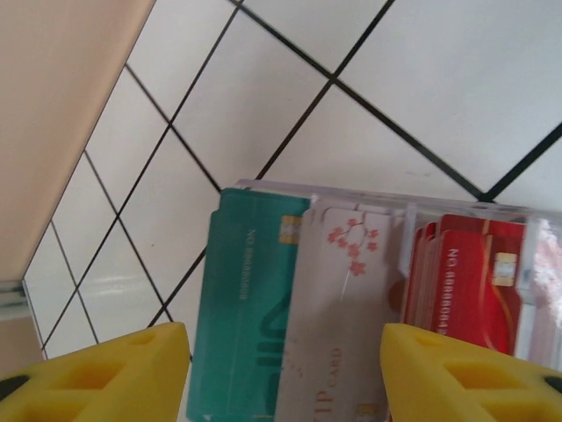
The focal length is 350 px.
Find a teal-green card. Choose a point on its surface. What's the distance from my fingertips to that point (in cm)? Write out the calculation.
Where the fingertips would meet: pixel (284, 339), depth ≈ 9.4 cm
Teal-green card: pixel (255, 224), depth ≈ 13.1 cm
Ahead = object depth − fingertip depth = 13.1 − 9.4 = 3.7 cm
Right of the fingertips ≈ -1.0 cm
Down from the fingertips ≈ -3.0 cm
Total distance = √(ahead² + right² + down²) = √(3.7² + (-1.0)² + (-3.0)²) = 4.9 cm
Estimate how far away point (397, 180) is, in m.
0.165
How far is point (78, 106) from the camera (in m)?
0.352
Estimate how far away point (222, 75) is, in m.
0.240
